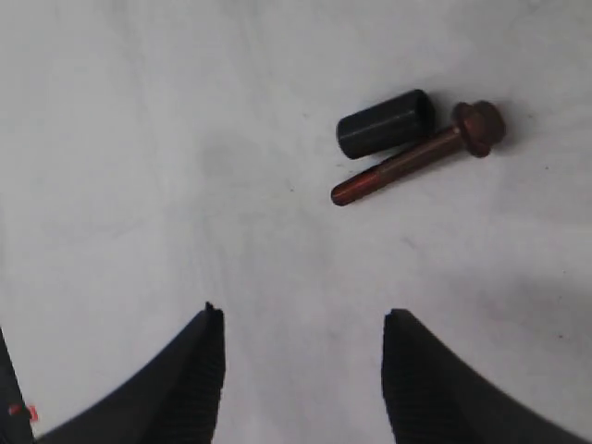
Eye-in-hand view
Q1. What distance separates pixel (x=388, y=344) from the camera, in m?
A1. Close to 0.108 meters.

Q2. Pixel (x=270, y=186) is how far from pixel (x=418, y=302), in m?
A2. Around 0.089 meters.

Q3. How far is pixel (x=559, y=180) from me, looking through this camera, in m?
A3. The camera is 0.145 meters from pixel (x=559, y=180).

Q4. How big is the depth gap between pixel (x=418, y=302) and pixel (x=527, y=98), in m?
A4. 0.037 meters more distance.

